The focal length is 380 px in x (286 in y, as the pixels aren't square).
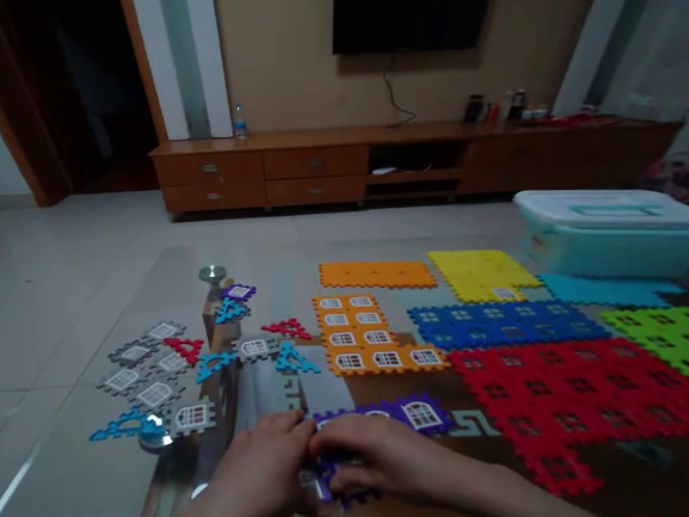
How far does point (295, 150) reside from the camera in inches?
71.31

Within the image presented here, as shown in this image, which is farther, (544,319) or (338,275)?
(338,275)

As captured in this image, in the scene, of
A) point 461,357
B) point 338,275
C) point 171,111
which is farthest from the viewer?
point 171,111

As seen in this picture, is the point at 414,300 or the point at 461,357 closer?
the point at 461,357

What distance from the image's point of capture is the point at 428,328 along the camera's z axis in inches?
22.80

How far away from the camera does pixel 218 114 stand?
6.014 ft

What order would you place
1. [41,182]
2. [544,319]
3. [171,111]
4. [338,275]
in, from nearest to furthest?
[544,319] → [338,275] → [171,111] → [41,182]

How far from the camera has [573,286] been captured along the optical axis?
71.4 centimetres

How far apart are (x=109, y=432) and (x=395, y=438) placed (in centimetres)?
29.9

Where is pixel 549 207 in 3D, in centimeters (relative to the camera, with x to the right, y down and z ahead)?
(35.4, -12.2, 74.4)

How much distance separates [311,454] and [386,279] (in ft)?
1.336

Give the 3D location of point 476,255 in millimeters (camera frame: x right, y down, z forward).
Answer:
(246, -10, 793)

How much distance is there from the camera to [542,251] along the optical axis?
76.0 cm

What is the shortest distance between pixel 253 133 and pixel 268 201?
514mm

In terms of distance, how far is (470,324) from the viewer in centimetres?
59.2

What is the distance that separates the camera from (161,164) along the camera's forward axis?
1595 millimetres

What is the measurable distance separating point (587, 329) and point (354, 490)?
436 millimetres

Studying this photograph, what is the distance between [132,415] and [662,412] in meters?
0.568

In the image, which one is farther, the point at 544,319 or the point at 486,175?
the point at 486,175

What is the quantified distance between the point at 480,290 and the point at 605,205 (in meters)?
0.315

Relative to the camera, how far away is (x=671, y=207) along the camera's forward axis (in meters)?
0.748

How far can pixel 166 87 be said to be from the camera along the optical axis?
5.604 ft

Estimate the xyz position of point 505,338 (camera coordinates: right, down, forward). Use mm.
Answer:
(210, 141, 566)
